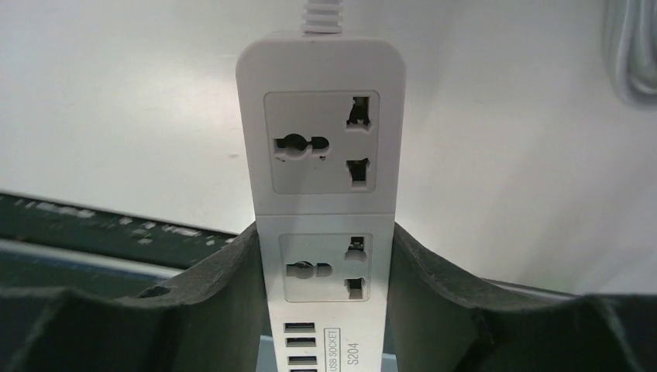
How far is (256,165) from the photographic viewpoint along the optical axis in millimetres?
105

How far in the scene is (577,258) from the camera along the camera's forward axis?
0.263m

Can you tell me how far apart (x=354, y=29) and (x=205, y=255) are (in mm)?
203

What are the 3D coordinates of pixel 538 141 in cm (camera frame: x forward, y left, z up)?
(20.6, -12.9, 2.8)

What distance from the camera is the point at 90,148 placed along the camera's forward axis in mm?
220

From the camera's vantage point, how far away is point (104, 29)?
0.583ft

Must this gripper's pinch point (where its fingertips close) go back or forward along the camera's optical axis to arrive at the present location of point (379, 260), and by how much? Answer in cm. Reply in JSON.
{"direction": "back", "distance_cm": 2.6}

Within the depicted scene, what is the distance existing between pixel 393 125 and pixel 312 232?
0.046m

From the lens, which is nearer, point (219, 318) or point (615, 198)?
point (219, 318)

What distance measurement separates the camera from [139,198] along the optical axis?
0.243 m

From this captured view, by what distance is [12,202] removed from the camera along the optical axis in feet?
0.810

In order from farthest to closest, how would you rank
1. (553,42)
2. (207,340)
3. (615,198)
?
1. (615,198)
2. (553,42)
3. (207,340)

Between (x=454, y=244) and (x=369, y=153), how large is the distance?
18.4 cm

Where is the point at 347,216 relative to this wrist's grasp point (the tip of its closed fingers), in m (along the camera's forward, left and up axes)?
(-0.034, -0.007, 0.006)

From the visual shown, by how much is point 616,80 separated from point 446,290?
190 mm

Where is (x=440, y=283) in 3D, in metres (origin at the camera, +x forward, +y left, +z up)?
(0.081, -0.026, -0.024)

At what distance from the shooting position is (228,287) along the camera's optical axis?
84 millimetres

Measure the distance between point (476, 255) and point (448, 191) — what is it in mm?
71

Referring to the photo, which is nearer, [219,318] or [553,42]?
[219,318]

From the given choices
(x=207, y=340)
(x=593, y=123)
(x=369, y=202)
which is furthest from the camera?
(x=593, y=123)

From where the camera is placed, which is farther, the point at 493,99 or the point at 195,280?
the point at 493,99

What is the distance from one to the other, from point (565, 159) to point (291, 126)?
0.652 feet

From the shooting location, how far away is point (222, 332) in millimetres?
81

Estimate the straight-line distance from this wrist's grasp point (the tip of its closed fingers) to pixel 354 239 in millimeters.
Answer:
28

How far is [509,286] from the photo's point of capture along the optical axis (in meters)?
0.283

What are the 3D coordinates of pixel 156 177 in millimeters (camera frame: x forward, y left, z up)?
(232, 122, 6)

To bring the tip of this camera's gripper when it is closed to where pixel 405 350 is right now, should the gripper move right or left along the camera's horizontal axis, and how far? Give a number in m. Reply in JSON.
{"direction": "right", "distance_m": 0.026}
